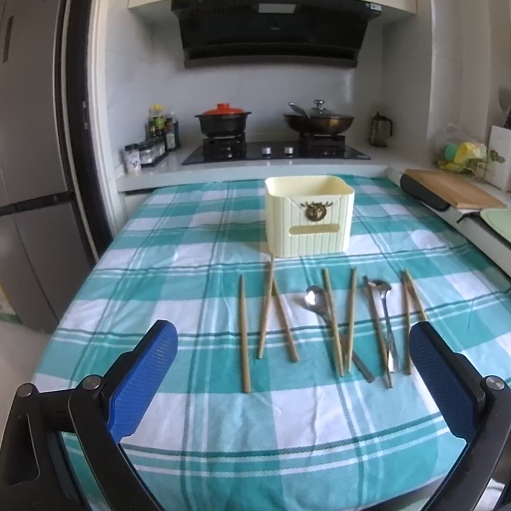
The true width of the cream ribbed box is six inches.
A string stretched from the metal spoon at 382,286 to the stove at 309,146 would measure thirty-three inches.
